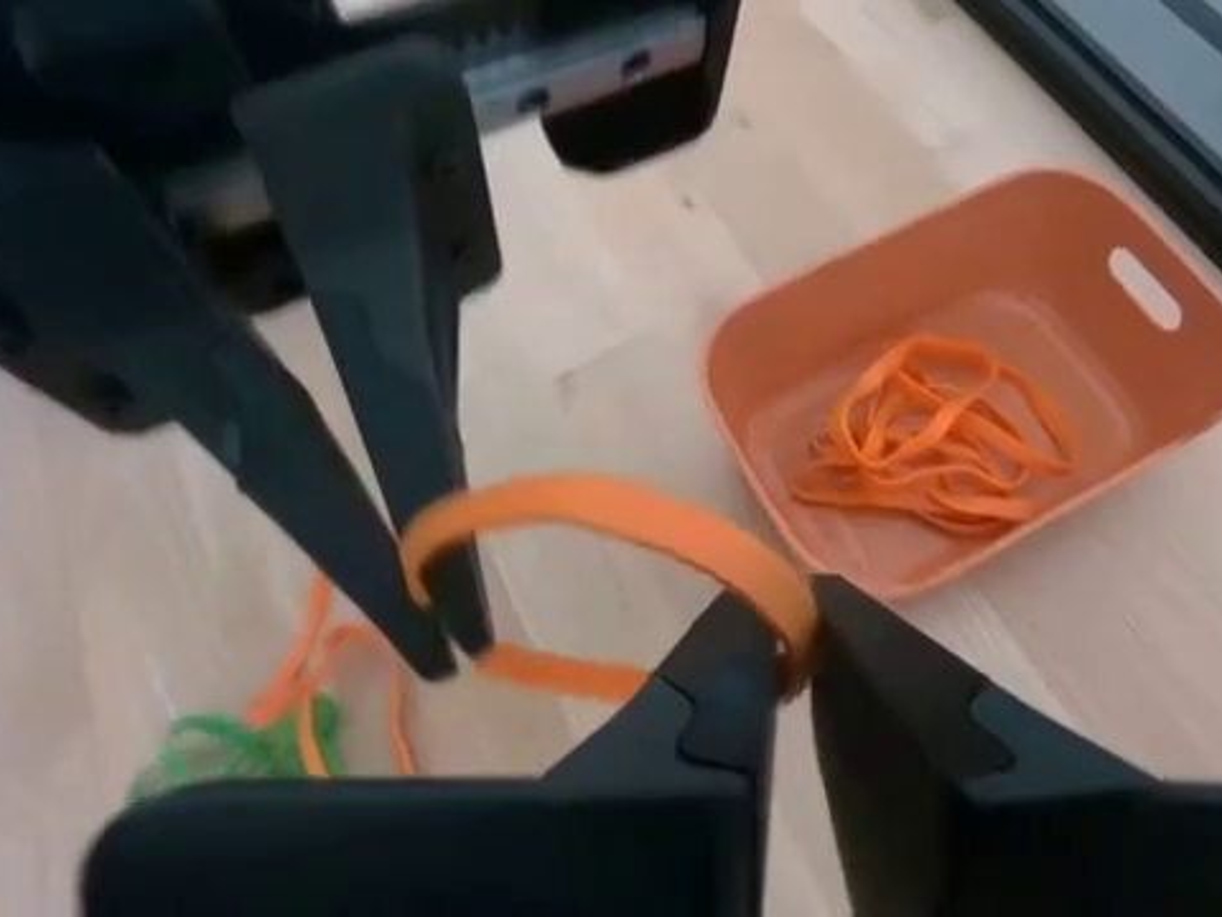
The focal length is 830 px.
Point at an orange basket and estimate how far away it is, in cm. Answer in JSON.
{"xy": [983, 383], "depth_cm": 29.3}
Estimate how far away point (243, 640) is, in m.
0.282
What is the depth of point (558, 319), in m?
0.329
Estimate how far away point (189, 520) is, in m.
0.301
